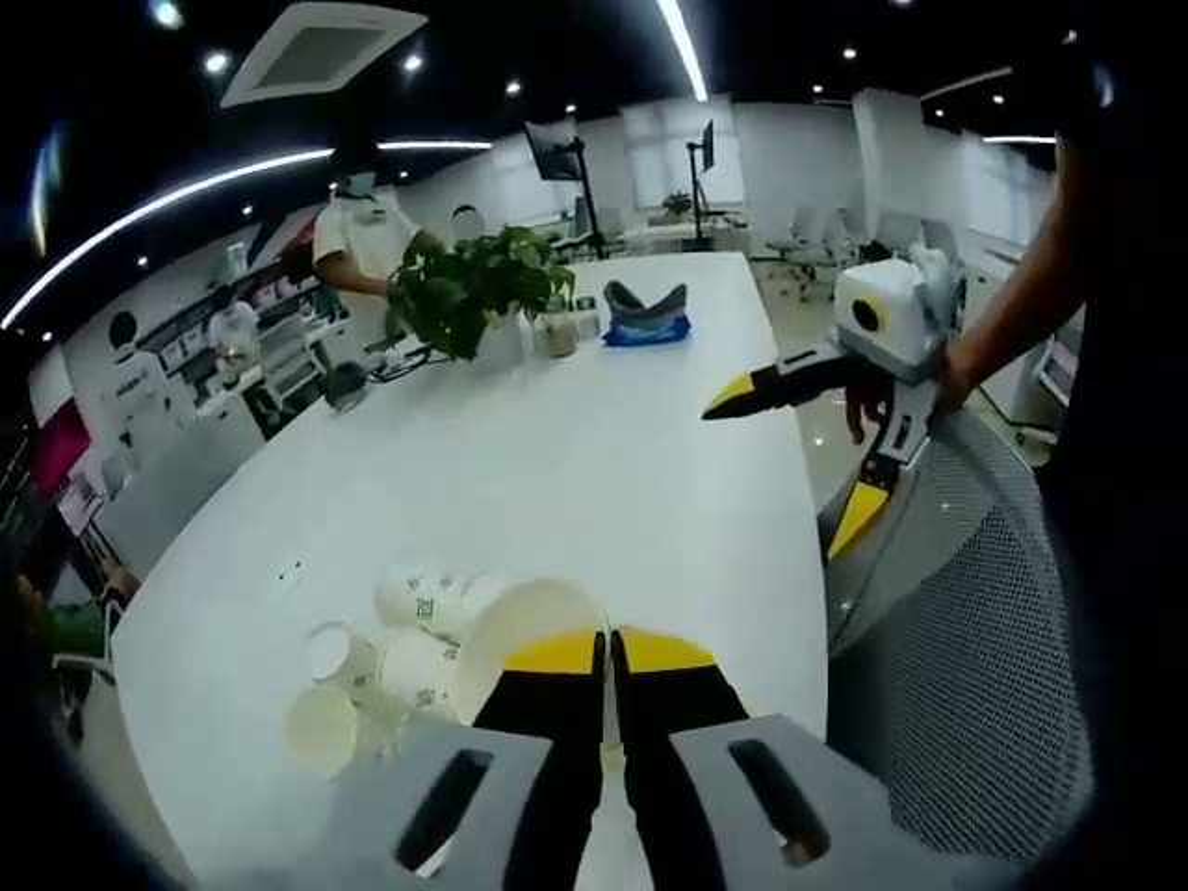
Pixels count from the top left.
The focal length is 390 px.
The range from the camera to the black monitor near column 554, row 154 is 170.6 cm.
